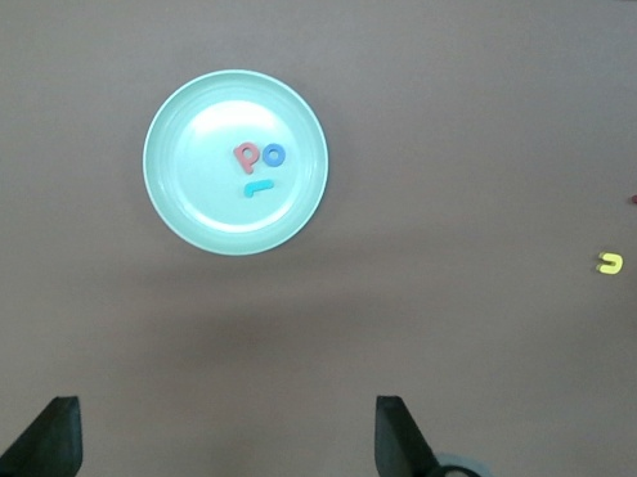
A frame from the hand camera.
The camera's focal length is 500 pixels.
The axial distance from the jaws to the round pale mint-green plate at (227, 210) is 39.8 cm.
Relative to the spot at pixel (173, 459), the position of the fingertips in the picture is higher.
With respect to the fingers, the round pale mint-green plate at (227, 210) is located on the left.
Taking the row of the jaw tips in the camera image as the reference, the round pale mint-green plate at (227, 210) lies above it.
